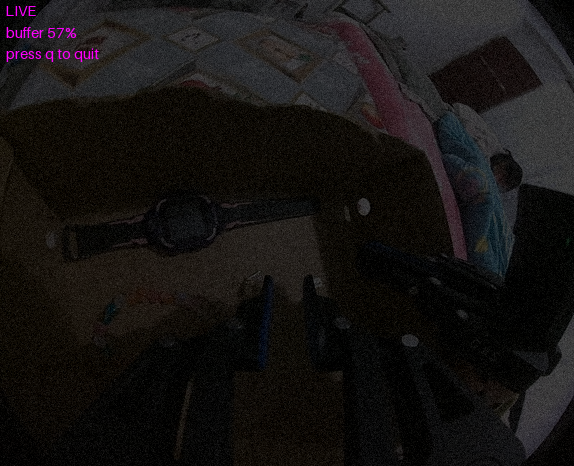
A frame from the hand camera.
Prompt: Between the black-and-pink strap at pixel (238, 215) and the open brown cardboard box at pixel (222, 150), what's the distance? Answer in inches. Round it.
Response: About 3 in

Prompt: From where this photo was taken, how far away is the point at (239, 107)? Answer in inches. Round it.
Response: About 3 in

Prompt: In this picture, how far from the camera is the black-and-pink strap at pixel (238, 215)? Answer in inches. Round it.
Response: About 7 in

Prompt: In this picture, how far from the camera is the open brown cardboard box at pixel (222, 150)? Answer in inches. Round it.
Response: About 4 in

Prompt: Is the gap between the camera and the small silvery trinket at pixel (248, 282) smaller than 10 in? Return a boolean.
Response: True

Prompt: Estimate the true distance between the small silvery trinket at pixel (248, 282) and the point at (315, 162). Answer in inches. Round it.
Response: About 4 in

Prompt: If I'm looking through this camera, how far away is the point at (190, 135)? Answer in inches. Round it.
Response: About 3 in

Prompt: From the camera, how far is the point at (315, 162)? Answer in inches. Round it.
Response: About 6 in

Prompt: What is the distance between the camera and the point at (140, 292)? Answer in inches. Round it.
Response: About 5 in

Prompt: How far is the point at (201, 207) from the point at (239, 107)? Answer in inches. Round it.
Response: About 3 in

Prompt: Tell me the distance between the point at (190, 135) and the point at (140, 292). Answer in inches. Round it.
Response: About 4 in

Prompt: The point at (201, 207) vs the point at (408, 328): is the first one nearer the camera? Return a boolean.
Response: True

